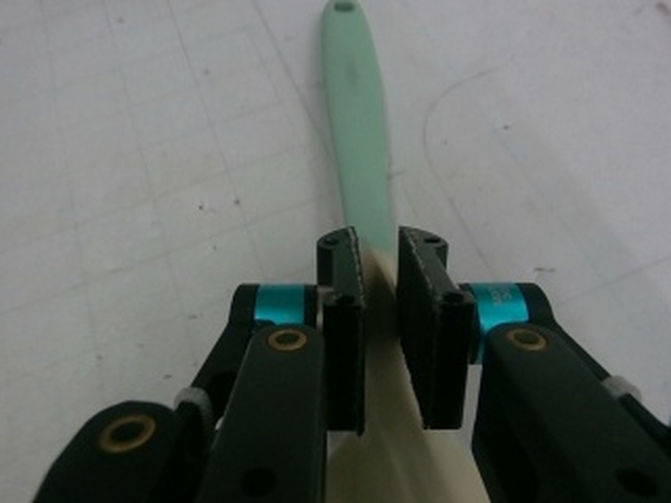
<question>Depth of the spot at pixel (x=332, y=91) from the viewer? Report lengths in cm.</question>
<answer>The depth is 14.6 cm.</answer>
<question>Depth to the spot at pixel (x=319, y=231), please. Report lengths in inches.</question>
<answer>The spot at pixel (x=319, y=231) sits about 5.0 in away.</answer>
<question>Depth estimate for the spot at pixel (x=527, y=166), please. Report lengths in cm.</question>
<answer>The spot at pixel (x=527, y=166) sits about 13.2 cm away.</answer>
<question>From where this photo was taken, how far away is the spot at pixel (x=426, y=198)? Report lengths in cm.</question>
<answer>Maybe 13.0 cm.</answer>
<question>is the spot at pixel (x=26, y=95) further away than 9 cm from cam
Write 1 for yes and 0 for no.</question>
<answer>1</answer>
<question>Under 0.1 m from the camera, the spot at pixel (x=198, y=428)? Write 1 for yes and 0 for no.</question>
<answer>1</answer>
